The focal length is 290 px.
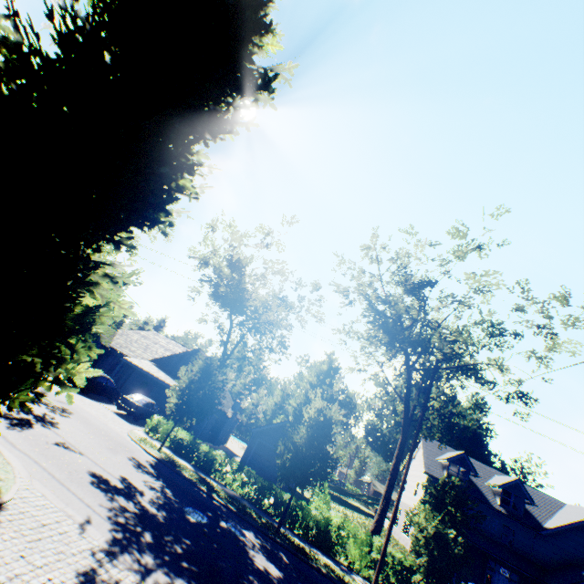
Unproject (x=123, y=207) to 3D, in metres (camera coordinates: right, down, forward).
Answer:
(-3.44, -1.73, 5.97)

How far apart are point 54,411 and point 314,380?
173ft

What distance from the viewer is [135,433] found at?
18.2 meters

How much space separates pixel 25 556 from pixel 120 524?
3.19m

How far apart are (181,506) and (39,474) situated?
548cm

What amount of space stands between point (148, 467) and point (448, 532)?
14.1m

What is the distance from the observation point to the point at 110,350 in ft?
111

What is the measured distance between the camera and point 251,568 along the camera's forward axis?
1009cm

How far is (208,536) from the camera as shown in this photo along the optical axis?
10.6 metres

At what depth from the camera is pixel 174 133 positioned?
19.9ft

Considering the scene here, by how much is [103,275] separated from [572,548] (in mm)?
42498

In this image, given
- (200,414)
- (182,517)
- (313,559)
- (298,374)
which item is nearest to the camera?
(182,517)

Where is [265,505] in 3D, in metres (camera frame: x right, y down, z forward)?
(-1.61, 12.79, 17.45)

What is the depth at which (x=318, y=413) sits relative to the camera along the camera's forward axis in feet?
56.5

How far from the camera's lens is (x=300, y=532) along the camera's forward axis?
658 inches

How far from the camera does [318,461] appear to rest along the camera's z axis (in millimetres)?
16438

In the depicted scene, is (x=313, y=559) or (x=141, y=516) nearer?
(x=141, y=516)

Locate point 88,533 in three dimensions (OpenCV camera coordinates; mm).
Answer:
(-4989, 5931, 7176)

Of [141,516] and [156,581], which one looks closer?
[156,581]

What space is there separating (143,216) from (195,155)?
211cm

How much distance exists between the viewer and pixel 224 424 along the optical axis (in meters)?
33.1

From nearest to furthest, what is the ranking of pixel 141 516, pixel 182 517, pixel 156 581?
pixel 156 581 → pixel 141 516 → pixel 182 517

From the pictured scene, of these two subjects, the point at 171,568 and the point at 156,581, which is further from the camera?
the point at 171,568
